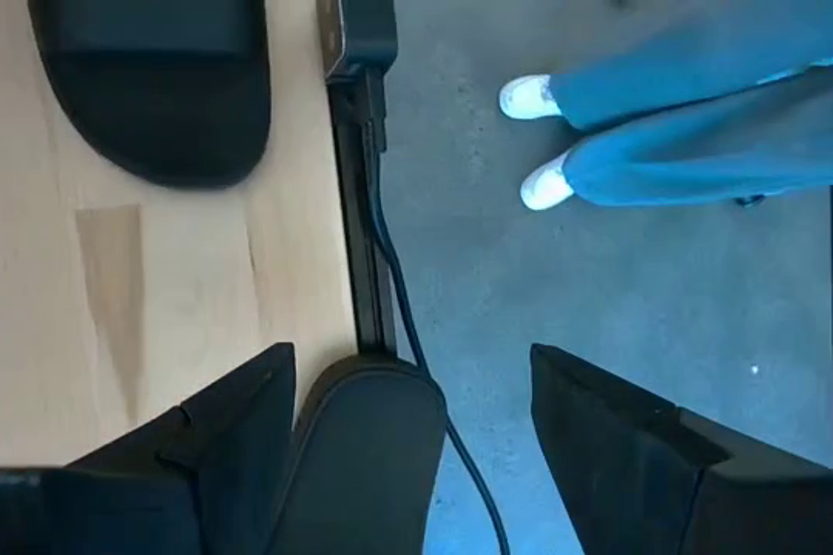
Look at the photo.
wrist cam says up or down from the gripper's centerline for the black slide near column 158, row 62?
up
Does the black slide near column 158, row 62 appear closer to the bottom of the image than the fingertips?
no
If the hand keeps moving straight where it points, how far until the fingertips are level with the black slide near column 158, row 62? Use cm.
14.9 cm
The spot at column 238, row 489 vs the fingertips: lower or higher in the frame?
lower
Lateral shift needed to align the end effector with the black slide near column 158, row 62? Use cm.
10.9 cm left
